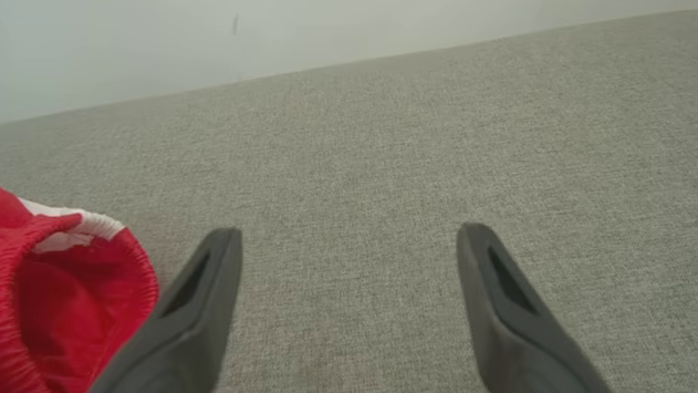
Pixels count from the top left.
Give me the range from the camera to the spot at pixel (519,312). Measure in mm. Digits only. 84
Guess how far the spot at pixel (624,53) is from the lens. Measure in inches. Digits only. 13.5
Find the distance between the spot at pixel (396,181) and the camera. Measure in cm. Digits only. 26.1
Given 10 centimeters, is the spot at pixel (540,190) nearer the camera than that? No.
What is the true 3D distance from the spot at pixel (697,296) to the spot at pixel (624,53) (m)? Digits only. 0.209
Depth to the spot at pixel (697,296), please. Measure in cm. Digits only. 18.7
